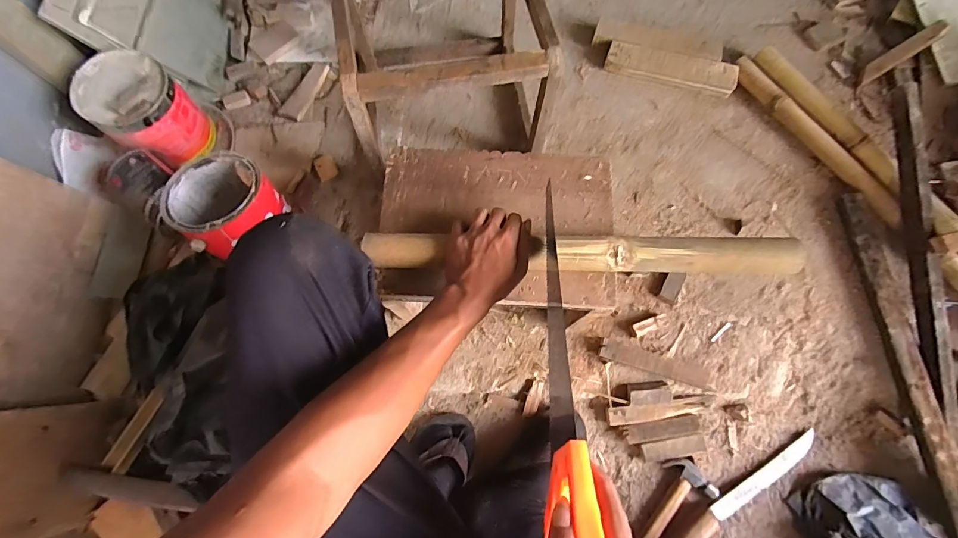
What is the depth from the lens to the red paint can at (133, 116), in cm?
78.1
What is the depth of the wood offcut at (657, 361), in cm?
71.5
